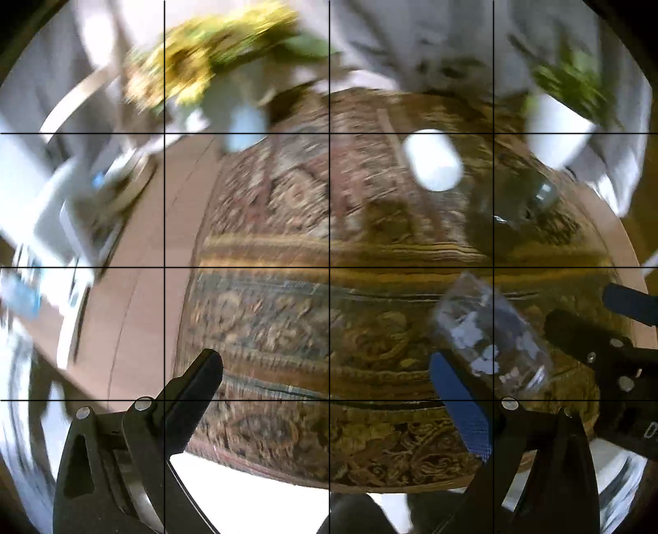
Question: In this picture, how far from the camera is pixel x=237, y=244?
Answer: Roughly 29.6 cm.

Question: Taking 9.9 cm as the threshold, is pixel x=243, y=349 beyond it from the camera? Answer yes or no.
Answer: yes

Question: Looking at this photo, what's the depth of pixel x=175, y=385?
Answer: 7.5 cm.

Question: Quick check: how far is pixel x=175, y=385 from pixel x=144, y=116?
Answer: About 70.0 cm.

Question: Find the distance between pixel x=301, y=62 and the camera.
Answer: Depth: 35.3 cm.

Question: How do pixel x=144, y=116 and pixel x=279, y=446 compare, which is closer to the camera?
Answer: Pixel x=279, y=446 is the nearer one.

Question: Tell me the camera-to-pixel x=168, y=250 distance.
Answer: Approximately 31.3 cm.

